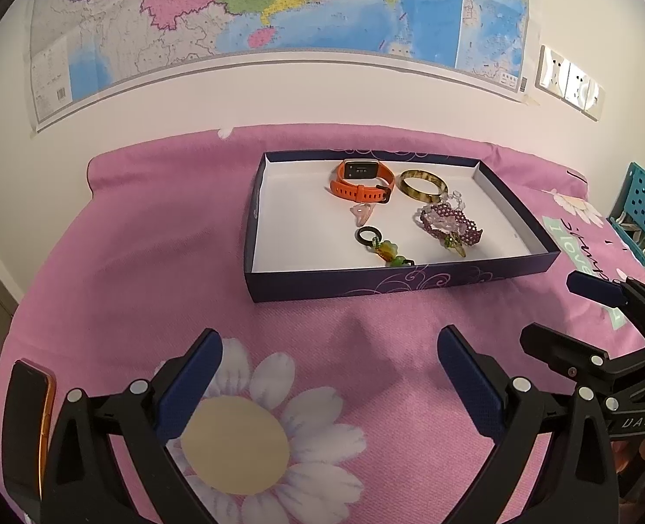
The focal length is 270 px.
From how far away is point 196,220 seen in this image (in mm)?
253

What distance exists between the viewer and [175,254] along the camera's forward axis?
0.22 m

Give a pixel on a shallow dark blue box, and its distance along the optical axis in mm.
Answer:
[370,284], 184 mm

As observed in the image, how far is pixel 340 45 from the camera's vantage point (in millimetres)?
266

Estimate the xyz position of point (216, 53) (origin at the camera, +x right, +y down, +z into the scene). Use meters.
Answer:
(-0.145, -0.276, 0.256)

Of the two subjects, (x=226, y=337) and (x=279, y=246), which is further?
(x=279, y=246)

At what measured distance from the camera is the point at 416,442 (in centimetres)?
12.1

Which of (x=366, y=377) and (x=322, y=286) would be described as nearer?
(x=366, y=377)

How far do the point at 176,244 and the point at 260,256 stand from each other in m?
0.09

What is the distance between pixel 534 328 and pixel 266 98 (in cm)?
38.4

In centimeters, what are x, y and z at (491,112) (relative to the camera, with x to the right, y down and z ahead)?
(27.9, -24.5, 32.8)

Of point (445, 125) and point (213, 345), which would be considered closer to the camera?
point (213, 345)

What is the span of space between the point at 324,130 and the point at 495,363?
347 millimetres

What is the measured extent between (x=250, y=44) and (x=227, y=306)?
32.4 centimetres

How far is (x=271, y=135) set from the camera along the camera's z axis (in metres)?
0.34

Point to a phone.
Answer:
(26, 426)

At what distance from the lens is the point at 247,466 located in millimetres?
109

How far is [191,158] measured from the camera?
0.33 meters

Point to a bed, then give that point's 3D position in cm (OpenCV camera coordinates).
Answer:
[152, 243], at (-16.7, -1.7, 22.5)

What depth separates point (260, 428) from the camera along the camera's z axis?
0.13 m
